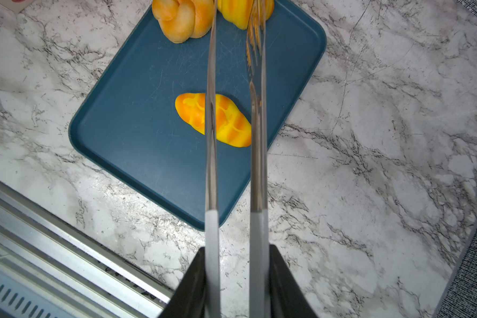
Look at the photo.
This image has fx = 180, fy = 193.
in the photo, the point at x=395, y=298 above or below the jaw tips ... below
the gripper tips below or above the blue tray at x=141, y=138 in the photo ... below
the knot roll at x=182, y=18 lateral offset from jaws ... left 8.2cm
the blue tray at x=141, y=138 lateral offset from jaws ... left 15.1cm
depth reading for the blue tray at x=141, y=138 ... 28.3cm
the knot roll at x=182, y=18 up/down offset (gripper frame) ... up 13.9cm
